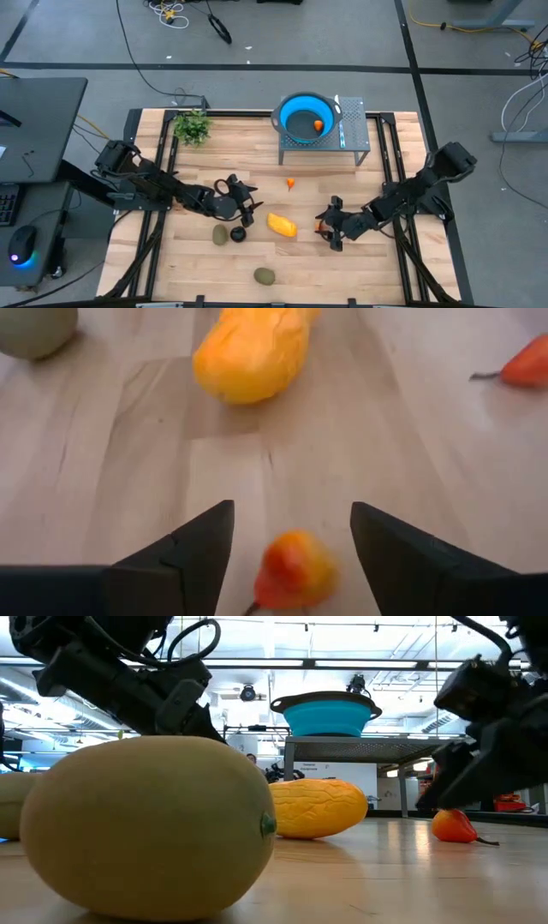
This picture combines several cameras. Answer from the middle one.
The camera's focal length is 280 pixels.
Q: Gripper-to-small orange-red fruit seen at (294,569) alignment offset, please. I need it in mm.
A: left: 2 millimeters and down: 15 millimeters
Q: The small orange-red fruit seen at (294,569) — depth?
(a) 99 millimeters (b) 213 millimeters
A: a
